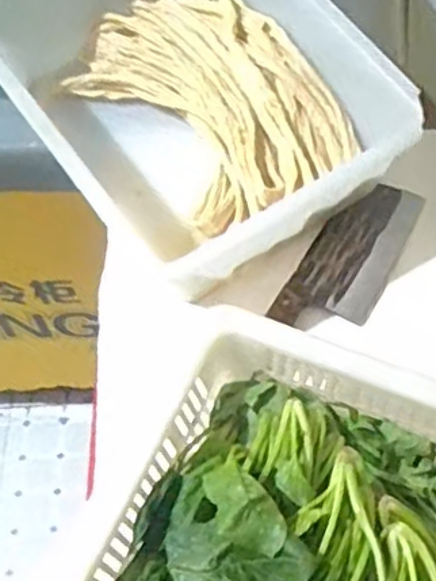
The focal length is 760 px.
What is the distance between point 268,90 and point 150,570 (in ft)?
1.699

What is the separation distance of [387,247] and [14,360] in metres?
0.903

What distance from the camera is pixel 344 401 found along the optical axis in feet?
2.006

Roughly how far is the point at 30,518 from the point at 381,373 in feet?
3.395

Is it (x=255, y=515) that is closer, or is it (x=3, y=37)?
(x=255, y=515)

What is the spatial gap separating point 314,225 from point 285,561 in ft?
1.286

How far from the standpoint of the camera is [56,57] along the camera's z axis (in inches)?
35.69

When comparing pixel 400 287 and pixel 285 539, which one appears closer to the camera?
pixel 285 539

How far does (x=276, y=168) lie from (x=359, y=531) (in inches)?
16.19

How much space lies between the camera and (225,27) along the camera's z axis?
0.861m

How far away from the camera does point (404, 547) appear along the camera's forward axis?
1.655 feet

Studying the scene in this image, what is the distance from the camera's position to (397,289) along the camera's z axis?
769mm

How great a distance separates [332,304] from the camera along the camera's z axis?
0.759m

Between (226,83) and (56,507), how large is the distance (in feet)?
3.116

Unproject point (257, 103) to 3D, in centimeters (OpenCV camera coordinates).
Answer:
(4.3, -19.9, 82.8)

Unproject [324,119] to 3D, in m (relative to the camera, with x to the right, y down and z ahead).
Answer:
(0.114, -0.181, 0.818)

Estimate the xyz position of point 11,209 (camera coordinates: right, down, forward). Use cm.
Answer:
(-28.3, -11.0, 107.7)

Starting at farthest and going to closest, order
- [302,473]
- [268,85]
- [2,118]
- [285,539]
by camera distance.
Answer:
[2,118] → [268,85] → [302,473] → [285,539]

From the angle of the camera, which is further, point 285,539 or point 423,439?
point 423,439

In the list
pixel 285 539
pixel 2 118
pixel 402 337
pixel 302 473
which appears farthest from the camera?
pixel 2 118

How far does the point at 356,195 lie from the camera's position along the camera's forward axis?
812 mm

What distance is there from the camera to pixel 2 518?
143.4 centimetres

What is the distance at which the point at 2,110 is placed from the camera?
1003 millimetres
